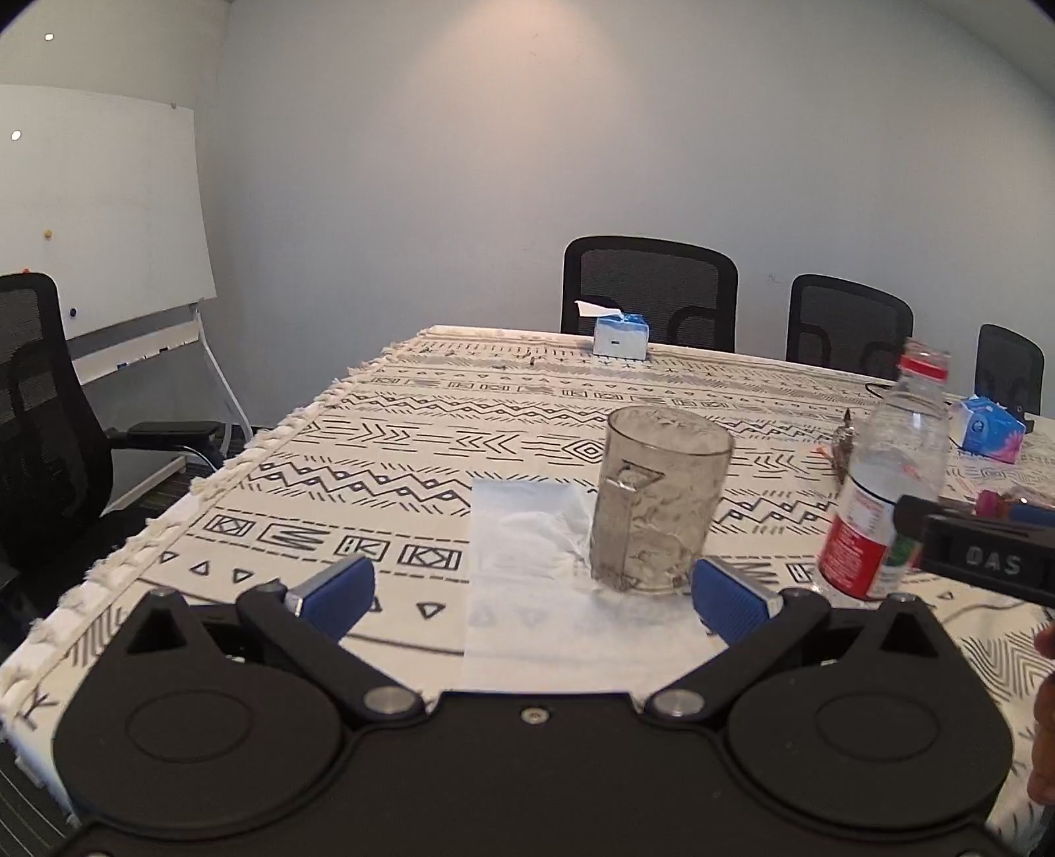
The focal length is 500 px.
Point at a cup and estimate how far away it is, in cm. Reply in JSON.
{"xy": [664, 465], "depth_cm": 24.7}
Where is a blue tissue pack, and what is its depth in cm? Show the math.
Location: (617, 334)
Endpoints: (595, 332), (648, 338)
Span in the image = √((648 − 595)² + (338 − 332)²) = 53 px
Actual span ≈ 9.7 cm
Depth = focal length × actual span / span in the image = 500 × 9.7 / 53 = 91.5 cm
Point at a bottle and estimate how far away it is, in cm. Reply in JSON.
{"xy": [903, 444], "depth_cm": 21.1}
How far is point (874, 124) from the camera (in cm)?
135.6
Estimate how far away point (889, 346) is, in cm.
119.2
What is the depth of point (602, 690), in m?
0.208
